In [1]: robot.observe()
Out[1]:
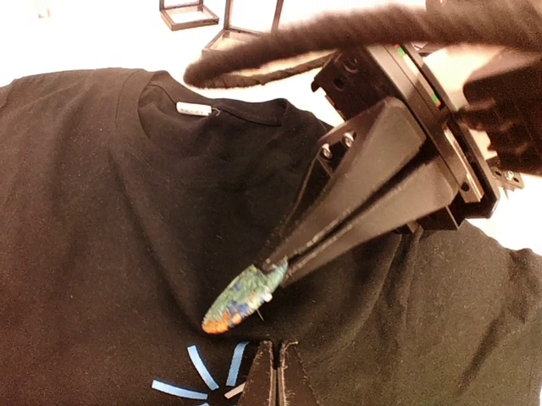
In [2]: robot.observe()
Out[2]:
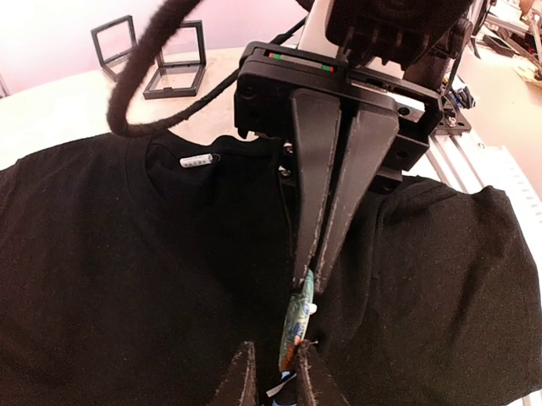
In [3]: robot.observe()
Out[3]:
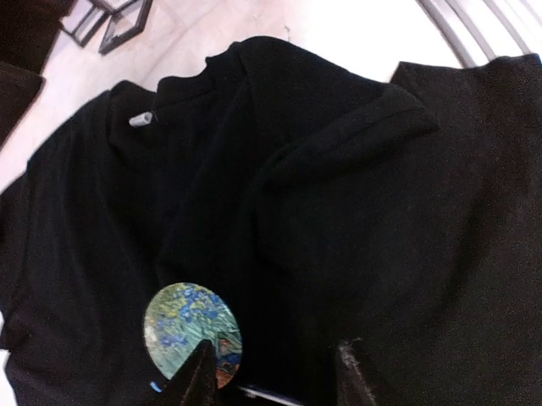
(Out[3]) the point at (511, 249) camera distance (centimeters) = 10.8
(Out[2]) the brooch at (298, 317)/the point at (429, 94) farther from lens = point at (429, 94)
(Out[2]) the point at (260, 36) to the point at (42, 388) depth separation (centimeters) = 32.6
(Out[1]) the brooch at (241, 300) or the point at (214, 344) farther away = point at (214, 344)
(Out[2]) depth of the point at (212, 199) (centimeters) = 23.6
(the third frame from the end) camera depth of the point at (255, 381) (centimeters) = 6.8
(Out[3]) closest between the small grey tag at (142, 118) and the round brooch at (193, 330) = round brooch
